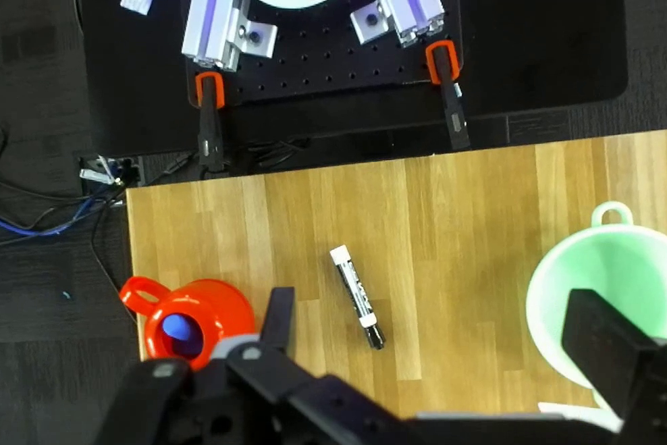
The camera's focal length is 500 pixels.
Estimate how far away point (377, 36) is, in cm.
50.9
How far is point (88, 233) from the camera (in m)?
1.450
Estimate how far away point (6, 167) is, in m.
1.475
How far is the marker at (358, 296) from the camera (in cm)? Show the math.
True size ≈ 12.1 cm
Opposite edges: (337, 247), (380, 348)
Apparent size = sqrt((380 - 337)^2 + (348 - 247)^2) = 110 px
Depth = focal length * true size / apparent size = 500 * 12.1 / 110 = 55.0 cm
